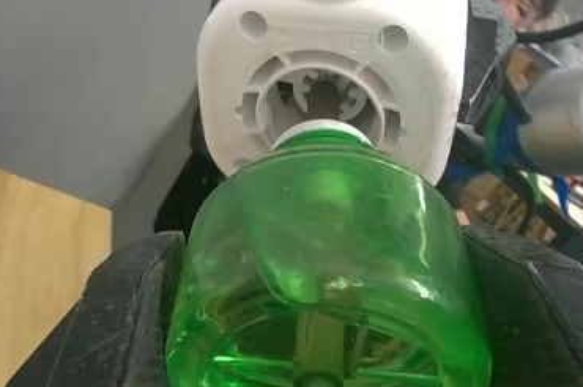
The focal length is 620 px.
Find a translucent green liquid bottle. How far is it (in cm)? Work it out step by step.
Position in the image: (325, 342)
Edge pixels: (171, 332), (468, 268)
Size in the image = √((468 − 171)² + (332 − 268)²) = 304 px
Real size ≈ 4.1 cm
Distance = focal length × real size / size in the image = 620 × 4.1 / 304 = 8.4 cm
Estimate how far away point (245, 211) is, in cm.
8.7
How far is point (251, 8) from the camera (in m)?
0.109
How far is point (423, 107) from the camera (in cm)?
11.4
